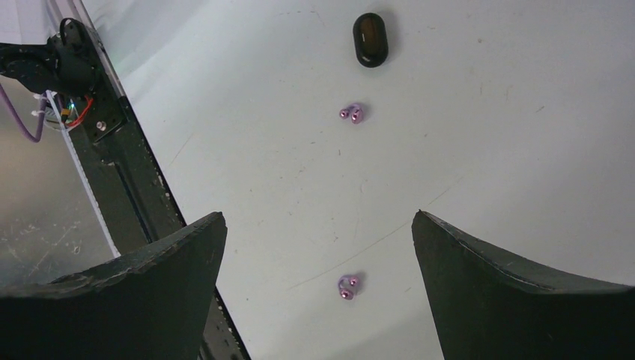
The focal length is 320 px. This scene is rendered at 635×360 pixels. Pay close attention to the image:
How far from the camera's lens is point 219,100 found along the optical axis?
1.499 ft

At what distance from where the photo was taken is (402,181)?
0.394 metres

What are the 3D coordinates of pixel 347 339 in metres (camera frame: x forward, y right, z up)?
(0.404, 0.035, -0.199)

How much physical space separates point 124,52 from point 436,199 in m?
0.510

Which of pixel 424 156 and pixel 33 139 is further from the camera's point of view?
pixel 33 139

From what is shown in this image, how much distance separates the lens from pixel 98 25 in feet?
1.682

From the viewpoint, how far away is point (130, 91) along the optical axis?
49.3 cm

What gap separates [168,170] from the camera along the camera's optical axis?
473 millimetres

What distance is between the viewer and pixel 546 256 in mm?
355

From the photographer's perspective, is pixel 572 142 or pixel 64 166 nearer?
pixel 572 142

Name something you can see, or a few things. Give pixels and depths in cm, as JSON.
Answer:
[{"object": "lilac earbud", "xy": [350, 114], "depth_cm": 40.8}]

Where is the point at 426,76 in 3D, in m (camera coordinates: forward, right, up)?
(0.391, 0.130, 0.127)

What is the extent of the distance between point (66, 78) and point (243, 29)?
0.262m

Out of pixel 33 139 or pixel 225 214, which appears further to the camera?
pixel 33 139

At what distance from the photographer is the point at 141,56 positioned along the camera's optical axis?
19.33 inches

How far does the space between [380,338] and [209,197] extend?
29.3cm

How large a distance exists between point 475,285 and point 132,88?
0.551 metres

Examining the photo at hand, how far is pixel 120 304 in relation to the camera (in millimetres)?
70
